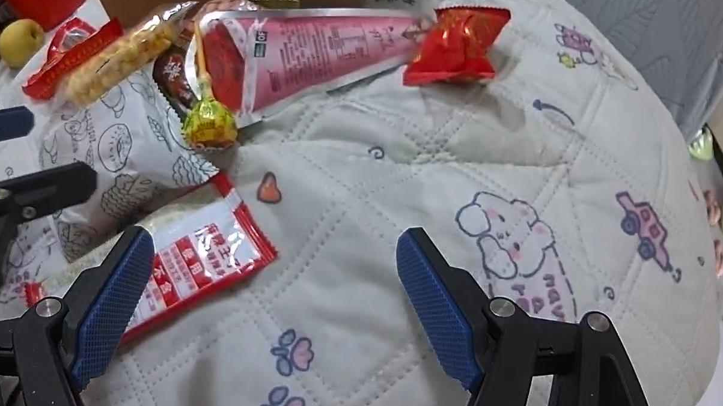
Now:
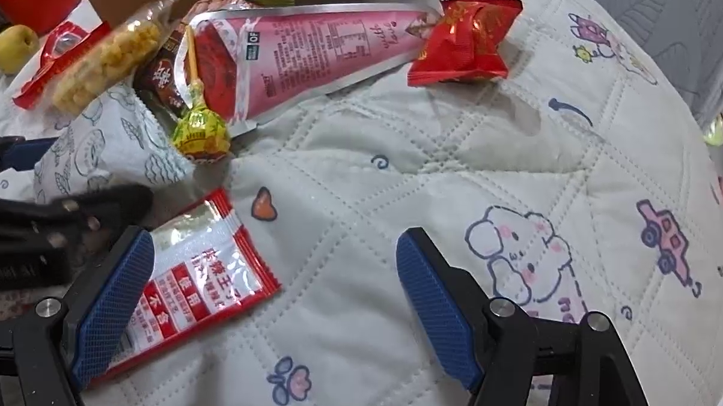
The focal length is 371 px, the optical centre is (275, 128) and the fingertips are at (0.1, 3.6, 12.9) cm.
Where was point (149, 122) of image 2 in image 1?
[170, 117]
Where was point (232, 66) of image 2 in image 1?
[241, 62]
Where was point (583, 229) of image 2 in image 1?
[565, 216]
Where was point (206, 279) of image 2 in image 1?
[208, 250]
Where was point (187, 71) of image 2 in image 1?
[196, 66]
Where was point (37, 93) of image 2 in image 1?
[46, 84]
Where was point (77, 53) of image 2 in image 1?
[87, 48]
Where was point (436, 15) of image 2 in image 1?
[430, 22]
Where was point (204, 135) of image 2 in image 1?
[214, 125]
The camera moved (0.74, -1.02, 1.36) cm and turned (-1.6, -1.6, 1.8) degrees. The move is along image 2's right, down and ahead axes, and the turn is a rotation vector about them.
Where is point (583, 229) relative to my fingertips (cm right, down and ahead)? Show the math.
In image 1: (565, 216)
Lens distortion: too large to triangulate
Depth ≈ 11.2 cm
Right of the camera ≈ 13.0 cm
Down from the camera ≈ 4.3 cm
From the fingertips = (right, down, depth) - fingertips = (13.0, 4.3, 11.2) - (0.1, 3.6, 12.9) = (12.9, 0.7, -1.7) cm
Would closing now pinch that exact spot? no
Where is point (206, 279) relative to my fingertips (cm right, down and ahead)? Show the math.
In image 1: (208, 250)
Lens distortion: too large to triangulate
Depth ≈ 14.6 cm
Right of the camera ≈ -2.9 cm
Down from the camera ≈ 6.4 cm
From the fingertips = (right, down, depth) - fingertips = (-2.9, 6.4, 14.6) - (0.1, 3.6, 12.9) = (-3.0, 2.8, 1.7) cm
Would closing now pinch that exact spot? no
